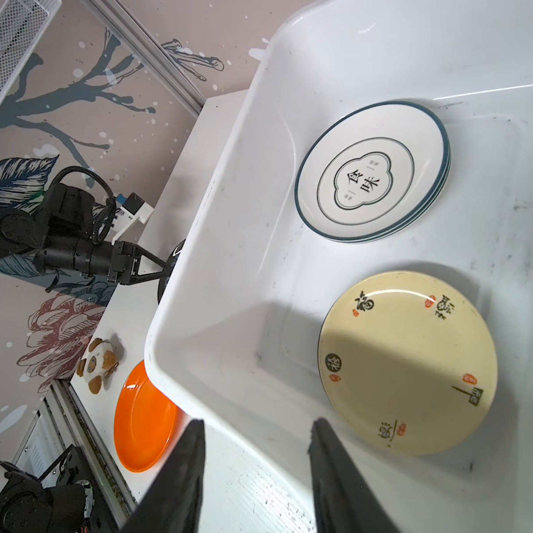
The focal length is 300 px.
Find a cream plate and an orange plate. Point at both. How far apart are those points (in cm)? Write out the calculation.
Cream plate: pixel (406, 360), depth ≈ 27.8 cm
Orange plate: pixel (143, 415), depth ≈ 48.0 cm
Gap across the image ≈ 35.2 cm
Depth gap = 48.0 - 27.8 = 20.2 cm
Total distance = √(gap across the image² + depth gap²) = √(35.2² + 20.2²) = 40.6 cm
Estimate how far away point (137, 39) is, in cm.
65.6
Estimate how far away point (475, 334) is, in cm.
24.6
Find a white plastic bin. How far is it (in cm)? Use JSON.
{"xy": [201, 240], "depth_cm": 32.6}
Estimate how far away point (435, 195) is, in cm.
30.5
